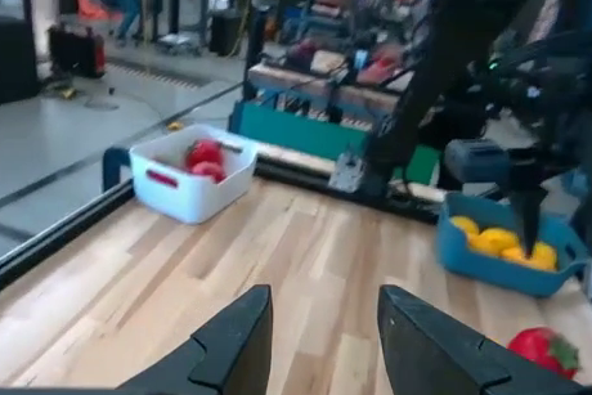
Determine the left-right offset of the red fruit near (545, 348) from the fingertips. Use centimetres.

25 centimetres to the right.

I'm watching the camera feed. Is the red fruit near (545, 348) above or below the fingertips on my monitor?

Below.

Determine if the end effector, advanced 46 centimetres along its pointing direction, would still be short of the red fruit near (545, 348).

No.

